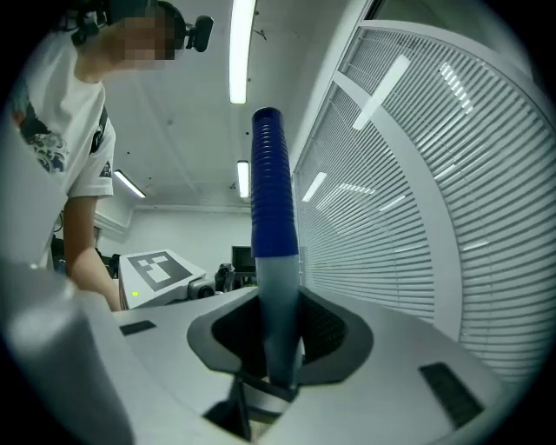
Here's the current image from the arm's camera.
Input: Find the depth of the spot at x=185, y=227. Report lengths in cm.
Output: 346.1
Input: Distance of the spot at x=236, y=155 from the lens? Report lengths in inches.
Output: 107.0
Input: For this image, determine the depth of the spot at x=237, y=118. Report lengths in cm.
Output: 192.9
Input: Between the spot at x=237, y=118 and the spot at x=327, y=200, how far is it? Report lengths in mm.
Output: 2278
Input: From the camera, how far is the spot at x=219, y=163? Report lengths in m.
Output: 2.865
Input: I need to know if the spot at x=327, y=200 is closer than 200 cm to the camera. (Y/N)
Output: Y
